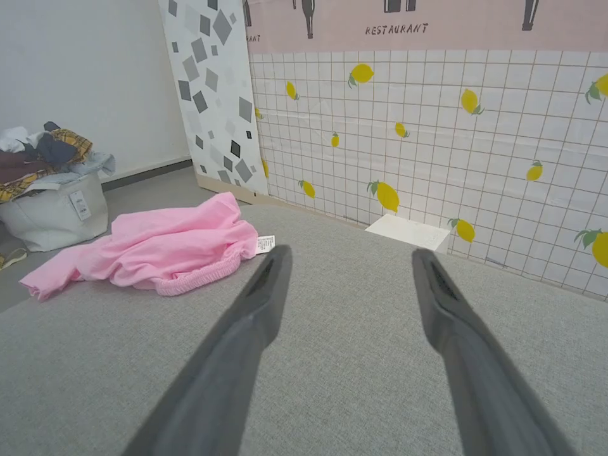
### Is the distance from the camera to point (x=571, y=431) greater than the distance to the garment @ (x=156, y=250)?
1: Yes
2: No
2

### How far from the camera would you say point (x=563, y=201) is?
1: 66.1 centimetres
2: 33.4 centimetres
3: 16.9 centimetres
1

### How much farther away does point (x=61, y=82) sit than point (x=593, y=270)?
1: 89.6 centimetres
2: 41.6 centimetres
1

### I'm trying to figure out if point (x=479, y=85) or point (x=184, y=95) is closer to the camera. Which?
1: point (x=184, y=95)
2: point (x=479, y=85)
2

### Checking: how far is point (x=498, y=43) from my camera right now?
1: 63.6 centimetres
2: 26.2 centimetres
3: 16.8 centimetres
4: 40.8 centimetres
1

